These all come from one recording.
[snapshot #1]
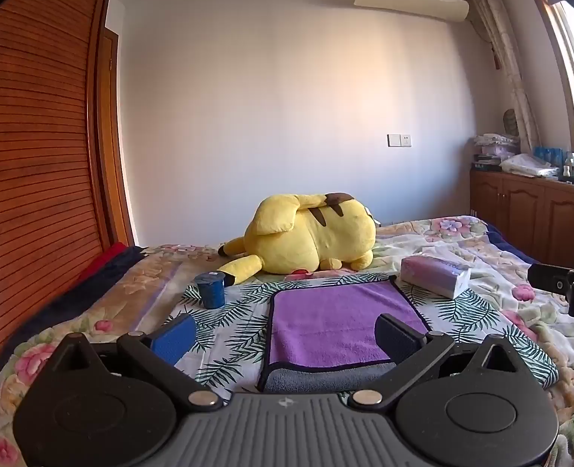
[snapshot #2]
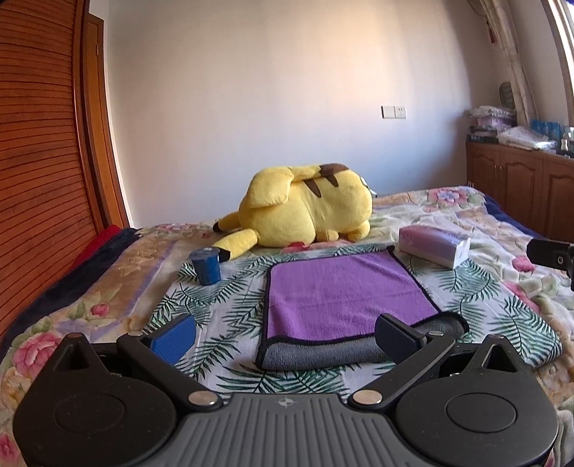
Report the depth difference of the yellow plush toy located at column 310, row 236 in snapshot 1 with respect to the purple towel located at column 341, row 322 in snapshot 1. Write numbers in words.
Thirty centimetres.
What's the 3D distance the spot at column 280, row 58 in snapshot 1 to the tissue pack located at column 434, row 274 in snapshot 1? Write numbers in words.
One hundred sixty-four centimetres.
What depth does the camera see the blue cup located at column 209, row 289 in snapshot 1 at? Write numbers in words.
Fifty-six centimetres.
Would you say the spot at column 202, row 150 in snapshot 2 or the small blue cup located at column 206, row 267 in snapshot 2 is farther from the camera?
The spot at column 202, row 150 in snapshot 2.
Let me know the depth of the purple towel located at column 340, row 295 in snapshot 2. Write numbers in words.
Forty-seven centimetres.
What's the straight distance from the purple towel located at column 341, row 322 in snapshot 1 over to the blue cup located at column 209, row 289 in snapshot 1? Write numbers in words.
Twenty-seven centimetres.
